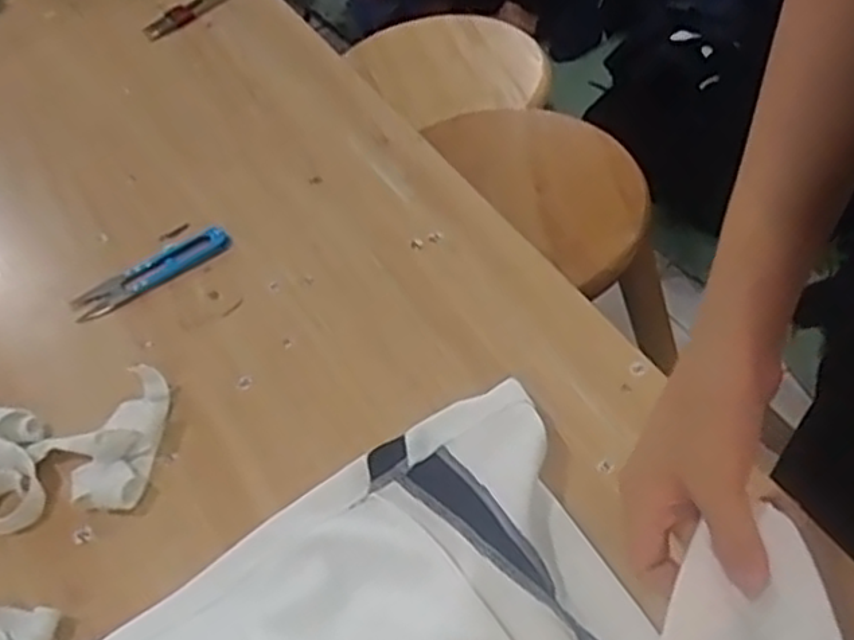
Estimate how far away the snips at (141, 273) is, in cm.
65.2
